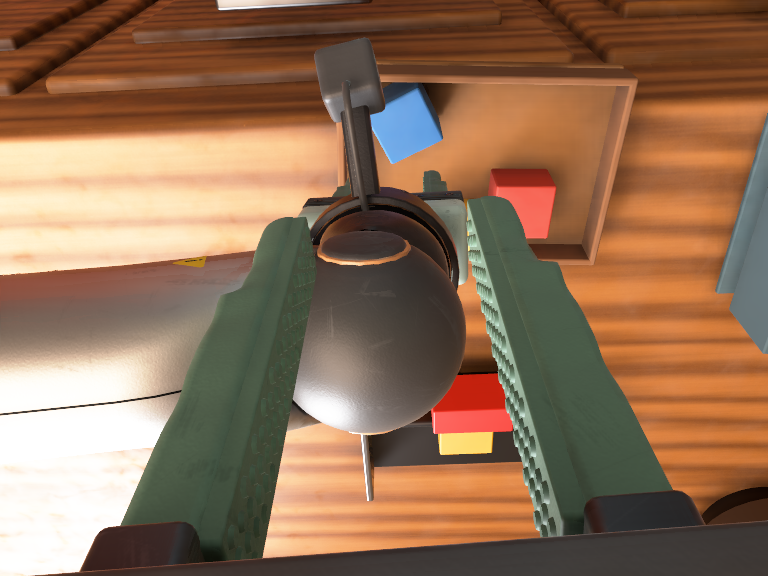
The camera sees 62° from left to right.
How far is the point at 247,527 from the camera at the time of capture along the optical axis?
0.087 meters

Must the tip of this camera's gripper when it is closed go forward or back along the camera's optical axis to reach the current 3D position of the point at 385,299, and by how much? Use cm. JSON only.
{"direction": "forward", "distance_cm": 2.3}

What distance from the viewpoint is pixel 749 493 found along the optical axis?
2.552ft

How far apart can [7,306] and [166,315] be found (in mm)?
46

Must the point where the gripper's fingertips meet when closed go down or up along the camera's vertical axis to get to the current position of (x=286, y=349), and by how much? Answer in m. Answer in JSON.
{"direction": "down", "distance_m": 0.025}

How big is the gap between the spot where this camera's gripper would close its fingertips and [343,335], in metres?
0.037

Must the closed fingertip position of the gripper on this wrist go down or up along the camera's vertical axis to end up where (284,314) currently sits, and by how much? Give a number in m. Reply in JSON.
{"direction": "down", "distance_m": 0.019}

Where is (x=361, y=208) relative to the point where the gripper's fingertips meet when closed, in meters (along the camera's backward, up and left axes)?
(-0.090, 0.019, 0.011)

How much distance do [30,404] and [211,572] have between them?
144mm

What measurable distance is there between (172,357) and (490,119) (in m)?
0.391

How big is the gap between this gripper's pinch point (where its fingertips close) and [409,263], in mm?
34

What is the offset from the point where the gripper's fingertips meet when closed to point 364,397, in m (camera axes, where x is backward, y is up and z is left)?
(-0.025, -0.047, 0.007)

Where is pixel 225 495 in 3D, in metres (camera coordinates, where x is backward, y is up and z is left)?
(-0.085, -0.028, 0.021)

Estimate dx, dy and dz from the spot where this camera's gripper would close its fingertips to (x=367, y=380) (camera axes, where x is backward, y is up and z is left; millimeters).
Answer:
(-22, -41, 6)

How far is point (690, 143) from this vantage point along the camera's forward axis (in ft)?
1.747

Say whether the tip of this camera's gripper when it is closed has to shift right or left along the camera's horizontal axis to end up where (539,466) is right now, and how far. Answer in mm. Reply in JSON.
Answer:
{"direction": "right", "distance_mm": 20}

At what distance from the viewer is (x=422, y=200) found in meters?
0.293

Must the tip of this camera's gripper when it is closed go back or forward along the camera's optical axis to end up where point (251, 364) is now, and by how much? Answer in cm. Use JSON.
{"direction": "back", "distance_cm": 5.8}

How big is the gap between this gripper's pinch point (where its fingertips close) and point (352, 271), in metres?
0.030

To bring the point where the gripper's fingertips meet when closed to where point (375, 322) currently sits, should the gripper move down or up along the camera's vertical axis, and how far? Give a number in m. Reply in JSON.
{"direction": "down", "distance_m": 0.024}
